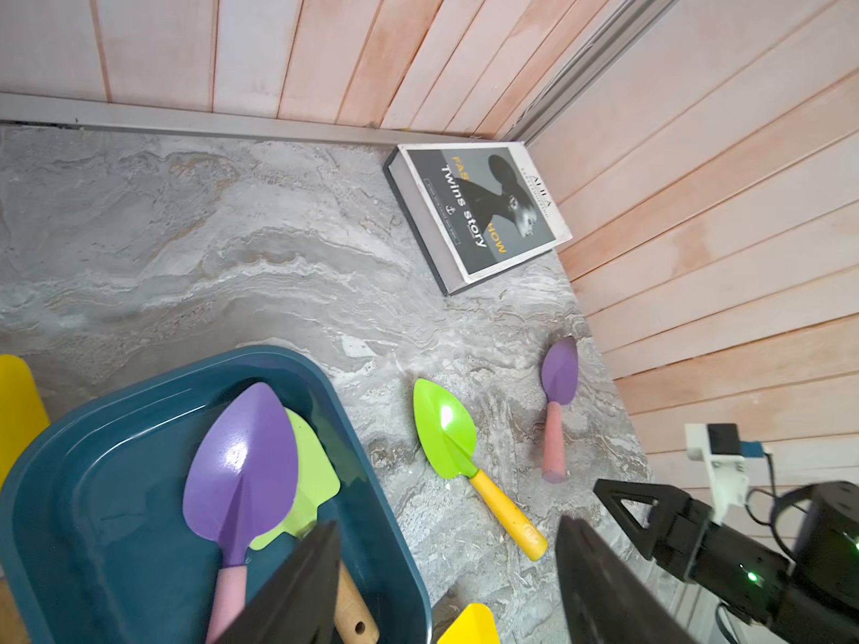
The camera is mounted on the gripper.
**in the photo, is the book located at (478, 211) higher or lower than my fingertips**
The book located at (478, 211) is higher in the photo.

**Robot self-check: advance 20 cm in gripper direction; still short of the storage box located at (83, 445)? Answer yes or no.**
no

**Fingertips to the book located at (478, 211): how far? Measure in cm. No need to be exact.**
Measured at the fingertips, my distance to the book located at (478, 211) is 41 cm.

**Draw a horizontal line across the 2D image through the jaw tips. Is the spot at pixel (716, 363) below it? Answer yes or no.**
No.

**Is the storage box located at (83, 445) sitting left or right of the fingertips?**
From the hand's current position, the storage box located at (83, 445) is to the left.

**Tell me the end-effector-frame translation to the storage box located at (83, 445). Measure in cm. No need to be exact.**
The fingertips will meet the storage box located at (83, 445) after a gripper-frame move of 21 cm to the left, 6 cm down and 9 cm forward.

